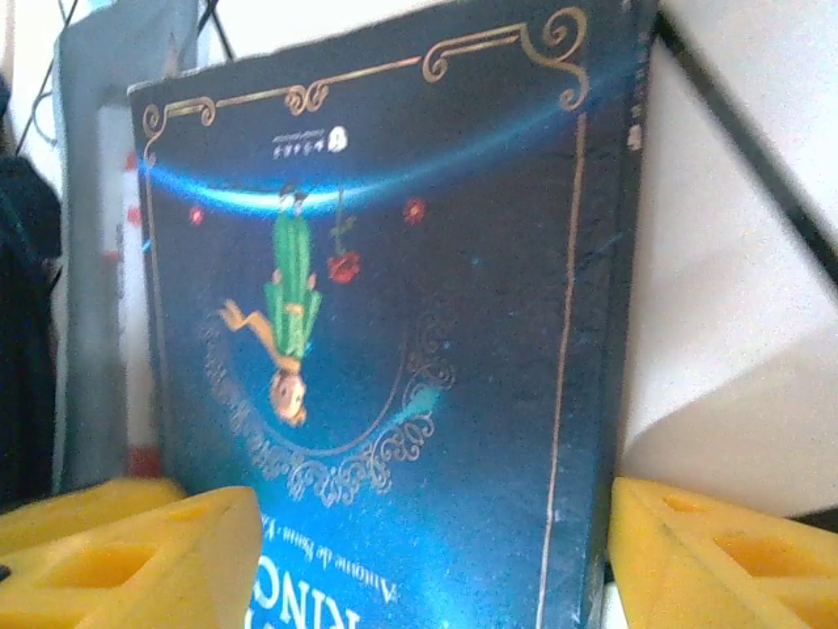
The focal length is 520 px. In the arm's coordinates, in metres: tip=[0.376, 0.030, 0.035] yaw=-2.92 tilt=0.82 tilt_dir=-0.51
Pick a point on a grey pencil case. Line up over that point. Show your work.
Grey pencil case: pixel (92, 197)
Where the gripper would land: (465, 496)
Gap right in the picture ≈ -0.185 m
Gap up in the picture ≈ 0.096 m
Picture right, in the arm's axes = (cos(yaw), sin(yaw)) = (cos(-2.92), sin(-2.92)) = (-0.976, -0.220)
Picture up, in the arm's axes = (-sin(yaw), cos(yaw)) = (0.220, -0.976)
Move = gap right × picture right + gap up × picture up = -0.185 × (-0.976, -0.220) + 0.096 × (0.220, -0.976) = (0.202, -0.053) m
Goal = tip + move = (0.376, 0.030) + (0.202, -0.053) = (0.578, -0.023) m
Distance to move = √(0.202² + (-0.053)²) = 0.209 m
Already lined up (within 0.02 m)? 0.209 ≥ 0.02, so no
